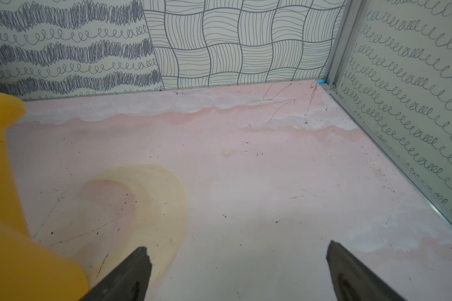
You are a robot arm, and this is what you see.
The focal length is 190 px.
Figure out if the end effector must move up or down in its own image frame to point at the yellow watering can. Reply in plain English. Down from the camera's view.
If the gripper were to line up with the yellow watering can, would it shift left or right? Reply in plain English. Going by the photo, left.
